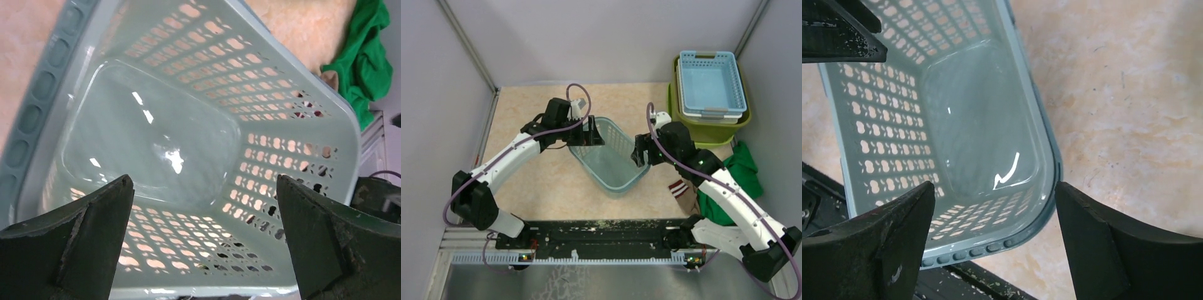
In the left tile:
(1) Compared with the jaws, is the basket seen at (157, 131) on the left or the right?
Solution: Left
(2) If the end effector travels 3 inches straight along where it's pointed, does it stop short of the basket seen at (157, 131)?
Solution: Yes
